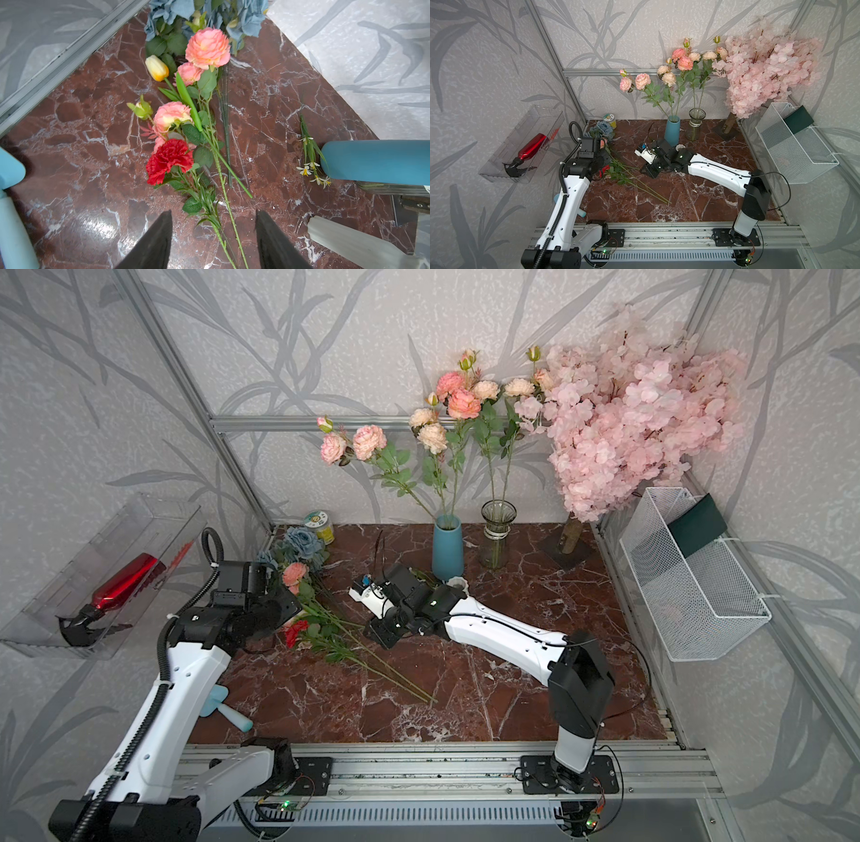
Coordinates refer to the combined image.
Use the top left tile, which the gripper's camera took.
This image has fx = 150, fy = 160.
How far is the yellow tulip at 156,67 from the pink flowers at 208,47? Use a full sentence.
The 3D distance between the yellow tulip at 156,67 and the pink flowers at 208,47 comes to 10.5 cm.

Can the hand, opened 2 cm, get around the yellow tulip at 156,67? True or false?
False

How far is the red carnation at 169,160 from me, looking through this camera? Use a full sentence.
The distance from the camera to the red carnation at 169,160 is 20.4 cm.

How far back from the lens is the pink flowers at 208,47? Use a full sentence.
Measured from the camera, the pink flowers at 208,47 are 23.3 cm away.

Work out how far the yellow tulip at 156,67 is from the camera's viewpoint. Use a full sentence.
From the viewpoint of this photo, the yellow tulip at 156,67 is 27.7 cm away.

